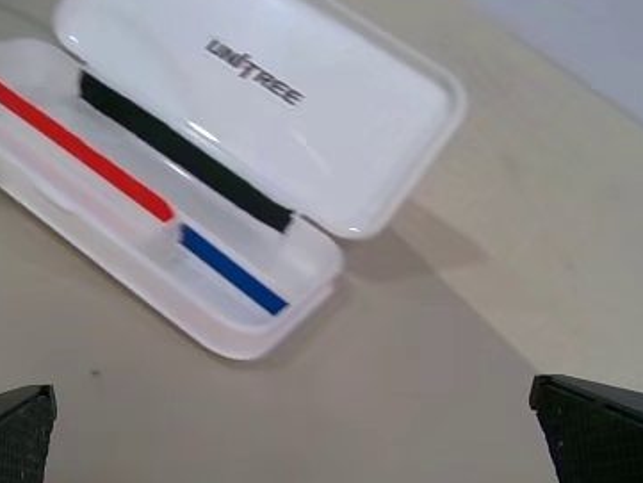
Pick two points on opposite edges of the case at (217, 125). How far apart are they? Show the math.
Real span: about 18.0 cm
Endpoints: (61, 4), (362, 238)
Span in pixels = sqrt((362 - 61)^2 + (238 - 4)^2) = 381 px
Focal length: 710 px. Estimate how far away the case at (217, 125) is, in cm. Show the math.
Distance = focal length * real span / span in pixels = 710 * 18.0 / 381 = 33.5 cm
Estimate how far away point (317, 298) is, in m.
0.300
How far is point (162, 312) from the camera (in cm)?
26.9
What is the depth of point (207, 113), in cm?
31.8
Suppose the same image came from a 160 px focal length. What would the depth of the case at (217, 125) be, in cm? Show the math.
Distance = focal length * real span / span in pixels = 160 * 18.0 / 381 = 7.6 cm
